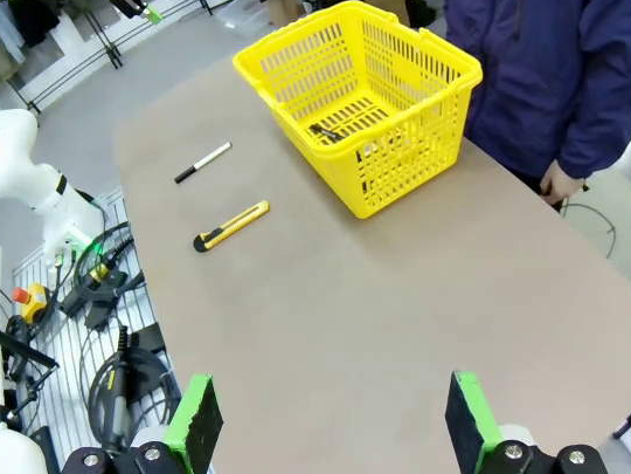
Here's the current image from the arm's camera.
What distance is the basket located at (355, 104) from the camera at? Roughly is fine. 803 mm
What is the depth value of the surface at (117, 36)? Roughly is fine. 3656 mm
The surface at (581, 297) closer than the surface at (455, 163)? yep
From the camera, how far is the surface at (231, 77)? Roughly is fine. 1018 mm
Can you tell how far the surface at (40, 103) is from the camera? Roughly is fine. 3612 mm
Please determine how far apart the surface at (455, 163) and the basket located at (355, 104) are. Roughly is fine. 248 mm
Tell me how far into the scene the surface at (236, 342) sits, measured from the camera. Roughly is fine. 585 mm
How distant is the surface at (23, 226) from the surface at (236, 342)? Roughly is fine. 2807 mm
